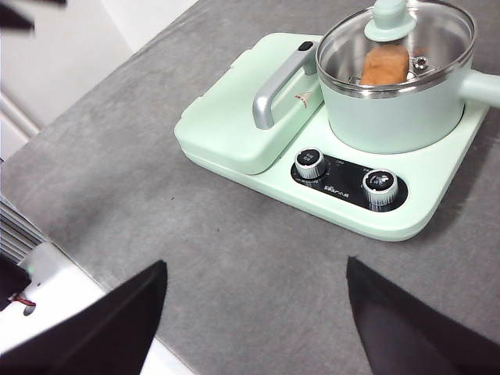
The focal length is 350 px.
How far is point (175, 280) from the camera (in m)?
0.45
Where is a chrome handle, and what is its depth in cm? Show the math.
Position in the image: (302, 56)
Edges: (254, 121), (317, 43)
Apparent size = sqrt((317 - 254)**2 + (121 - 43)**2) = 100 px
Actual size ~ 13.0 cm
Depth = focal length * actual size / apparent size = 350 * 13.0 / 100 = 45.5 cm
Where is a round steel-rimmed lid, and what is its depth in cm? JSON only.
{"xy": [440, 43], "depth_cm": 37.9}
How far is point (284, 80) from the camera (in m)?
0.43
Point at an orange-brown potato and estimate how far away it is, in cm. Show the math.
Position in the image: (386, 66)
Edges: (364, 64), (408, 64)
Apparent size = 408 - 364 = 44 px
Actual size ~ 4.4 cm
Depth = focal length * actual size / apparent size = 350 * 4.4 / 44 = 35.0 cm
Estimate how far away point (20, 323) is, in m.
0.48
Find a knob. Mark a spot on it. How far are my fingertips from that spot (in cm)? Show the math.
Where the fingertips would meet: at (259, 270), depth ~ 12.3 cm
Knob: at (309, 159), depth ~ 39.9 cm
Ahead = object depth - fingertip depth = 39.9 - 12.3 = 27.6 cm
Right of the fingertips ~ 6.0 cm
Down from the fingertips ~ -6.0 cm
Straight-line distance = sqrt(ahead**2 + right**2 + down**2) = sqrt(27.6**2 + 6.0**2 + (-6.0)**2) = 28.9 cm
